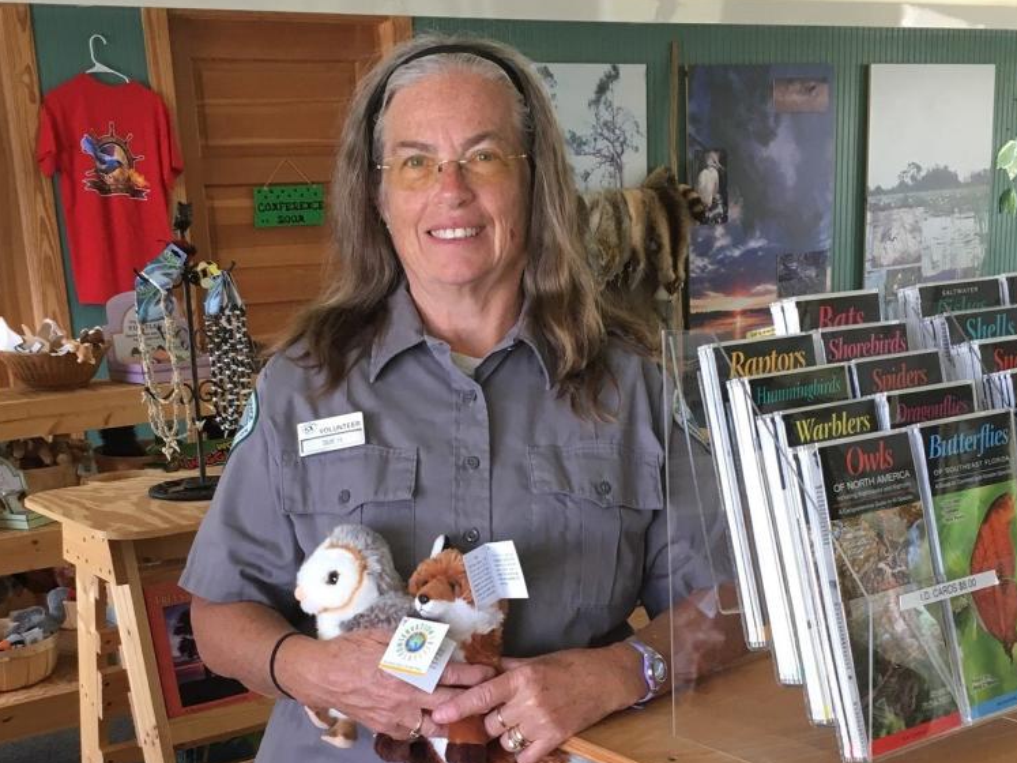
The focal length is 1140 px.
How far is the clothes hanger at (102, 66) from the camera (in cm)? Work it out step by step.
Edge pixels: (94, 33), (126, 83)
Physical span ≈ 22.6 cm
Span in pixels = sqrt((126 - 94)^2 + (83 - 33)^2) = 59 px
Distance = focal length * physical span / span in pixels = 1140 * 22.6 / 59 = 436.7 cm
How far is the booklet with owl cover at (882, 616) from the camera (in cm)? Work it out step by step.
Edge pixels: (857, 436), (905, 747)
Physical span ≈ 25.6 cm
Span in pixels = sqrt((905 - 857)^2 + (747 - 436)^2) = 315 px
Distance = focal length * physical span / span in pixels = 1140 * 25.6 / 315 = 92.6 cm
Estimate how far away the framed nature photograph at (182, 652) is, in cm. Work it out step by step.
Edge pixels: (167, 580), (205, 706)
Physical span ≈ 27.1 cm
Span in pixels = sqrt((205 - 167)^2 + (706 - 580)^2) = 132 px
Distance = focal length * physical span / span in pixels = 1140 * 27.1 / 132 = 234.0 cm
